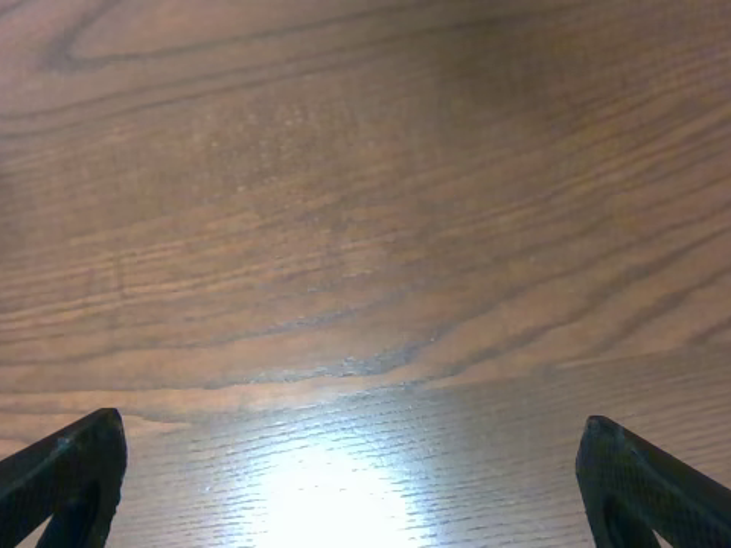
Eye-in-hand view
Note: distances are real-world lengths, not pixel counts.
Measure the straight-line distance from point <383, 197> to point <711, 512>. 229 mm
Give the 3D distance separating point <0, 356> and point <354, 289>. 238 mm
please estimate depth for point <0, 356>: 313 mm
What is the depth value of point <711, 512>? 68 mm
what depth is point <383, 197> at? 281 mm
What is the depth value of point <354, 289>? 283 mm
